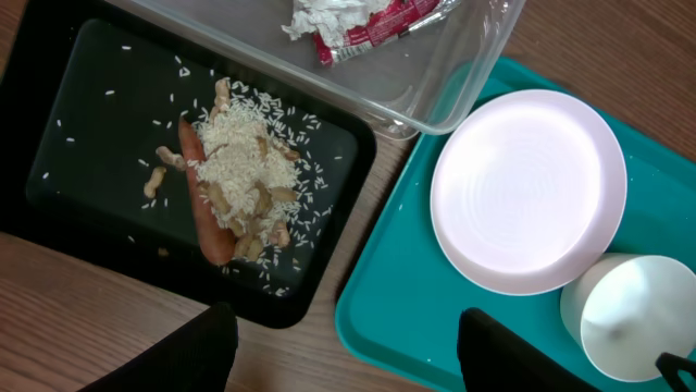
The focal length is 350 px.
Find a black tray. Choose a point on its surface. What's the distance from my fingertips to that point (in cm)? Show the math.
Where the fingertips would meet: at (345, 322), depth ≈ 9.5 cm
Black tray: at (73, 211), depth ≈ 30.2 cm
Ahead = object depth − fingertip depth = 30.2 − 9.5 = 20.7 cm
Right of the fingertips ≈ -23.7 cm
Down from the fingertips ≈ -2.1 cm
Total distance = √(ahead² + right² + down²) = √(20.7² + (-23.7)² + (-2.1)²) = 31.5 cm
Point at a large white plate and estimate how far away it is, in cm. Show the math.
Pixel: (527, 192)
Edges: (529, 90), (529, 294)
Apparent size = 294 − 90 = 204 px
Real size ≈ 18.7 cm
Distance from the camera = focal length × real size ÷ apparent size = 350 × 18.7 ÷ 204 = 32.1 cm
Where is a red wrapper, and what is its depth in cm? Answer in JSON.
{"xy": [389, 22], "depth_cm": 27.8}
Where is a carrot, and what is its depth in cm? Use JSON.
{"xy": [215, 239], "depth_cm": 29.2}
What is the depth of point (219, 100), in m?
0.297
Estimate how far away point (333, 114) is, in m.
0.305
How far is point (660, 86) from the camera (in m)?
0.337
